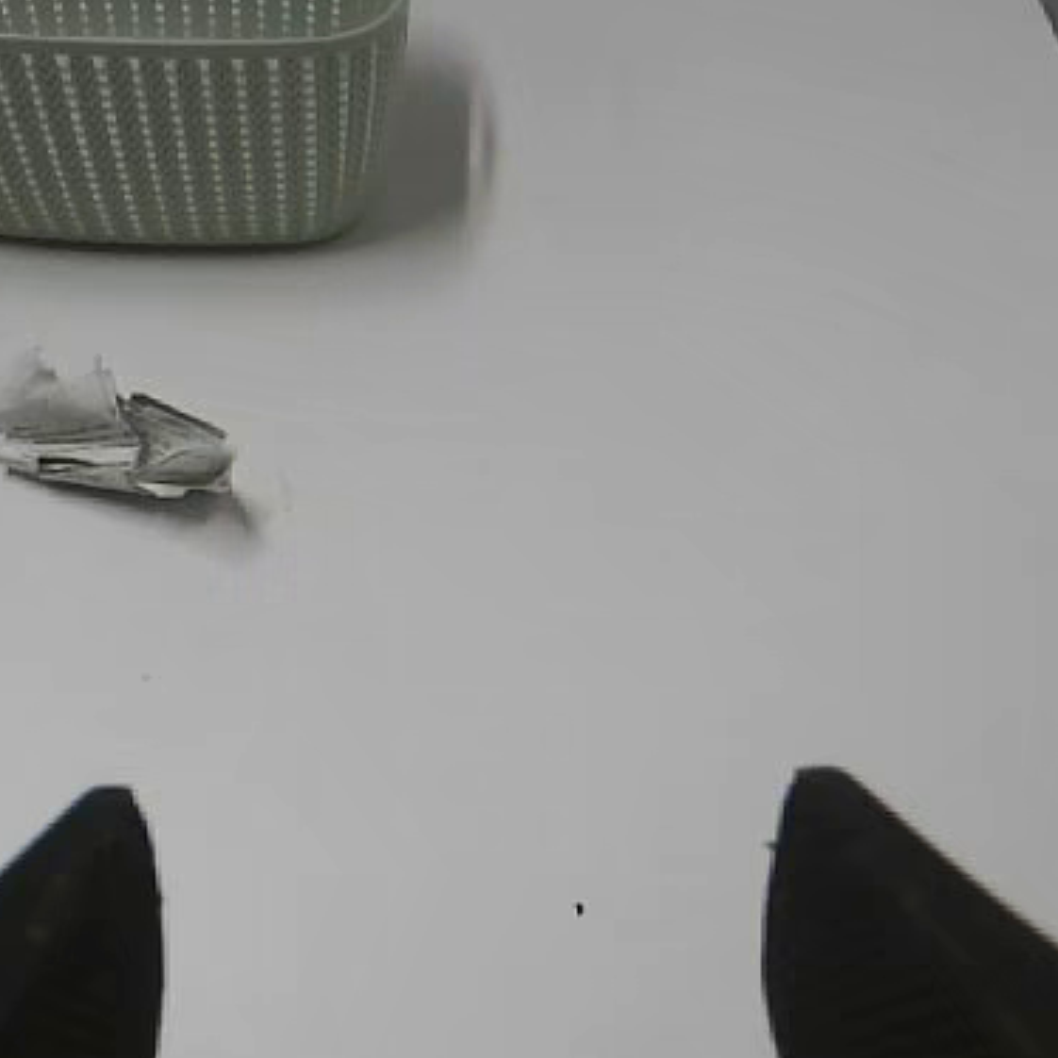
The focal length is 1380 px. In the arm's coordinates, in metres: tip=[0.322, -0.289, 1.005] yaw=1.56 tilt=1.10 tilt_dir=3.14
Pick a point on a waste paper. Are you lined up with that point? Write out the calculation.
Waste paper: at (103, 437)
Where the gripper would land if it went straight down: below the image
Gap right in the image ~ -0.113 m
Gap up in the image ~ 0.260 m
Image right, in the arm's axes = (cos(yaw), sin(yaw)) = (cos(1.56), sin(1.56)) = (0.011, 1.000)
Image up, in the arm's axes = (-sin(yaw), cos(yaw)) = (-1.000, 0.011)
Move = gap right * image right + gap up * image up = -0.113 * (0.011, 1.000) + 0.260 * (-1.000, 0.011) = (-0.261, -0.110) m
New position = tip + move = (0.322, -0.289) + (-0.261, -0.110) = (0.061, -0.399) m
Length of the move = sqrt((-0.261)**2 + (-0.110)**2) = 0.283 m
Lined up (within 0.02 m)? 0.283 >= 0.02, so no
